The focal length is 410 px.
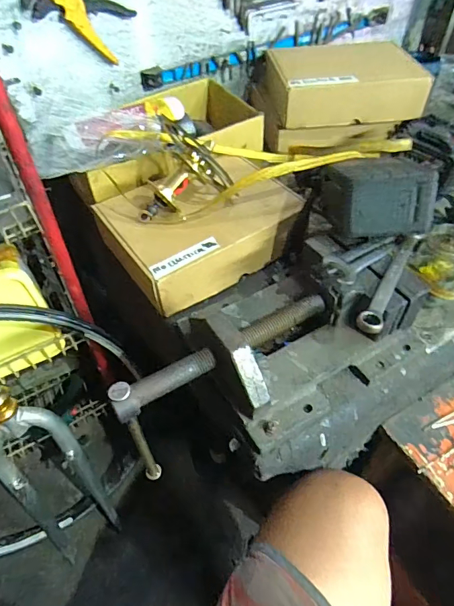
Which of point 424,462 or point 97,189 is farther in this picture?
point 97,189

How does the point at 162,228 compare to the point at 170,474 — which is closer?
the point at 162,228

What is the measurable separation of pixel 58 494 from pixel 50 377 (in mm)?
271

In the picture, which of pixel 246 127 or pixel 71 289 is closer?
pixel 71 289

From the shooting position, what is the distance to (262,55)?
85.2 centimetres

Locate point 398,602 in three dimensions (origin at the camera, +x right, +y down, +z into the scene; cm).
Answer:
(32.3, 56.5, 76.7)

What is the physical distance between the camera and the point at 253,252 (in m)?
0.59

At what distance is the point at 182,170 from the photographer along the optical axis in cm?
57.0

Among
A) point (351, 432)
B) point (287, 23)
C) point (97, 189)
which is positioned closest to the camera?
point (351, 432)

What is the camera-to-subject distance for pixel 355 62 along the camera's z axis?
2.561 ft

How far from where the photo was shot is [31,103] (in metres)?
0.70

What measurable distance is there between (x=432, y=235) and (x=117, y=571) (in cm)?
86.3

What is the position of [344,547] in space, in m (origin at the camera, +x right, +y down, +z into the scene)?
(0.118, 0.247, 0.411)

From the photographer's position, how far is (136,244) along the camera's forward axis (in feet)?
1.85

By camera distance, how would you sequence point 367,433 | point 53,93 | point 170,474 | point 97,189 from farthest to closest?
point 170,474 → point 53,93 → point 97,189 → point 367,433

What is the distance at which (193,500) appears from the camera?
943 mm

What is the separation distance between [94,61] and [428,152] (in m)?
0.59

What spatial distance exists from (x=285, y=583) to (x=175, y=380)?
0.22 metres

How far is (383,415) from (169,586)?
24.56 inches

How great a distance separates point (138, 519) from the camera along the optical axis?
88.9cm

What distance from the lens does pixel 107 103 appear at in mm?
759

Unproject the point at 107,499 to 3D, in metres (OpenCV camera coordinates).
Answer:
(-0.253, 0.417, 0.864)

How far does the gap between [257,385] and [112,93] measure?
2.057 feet
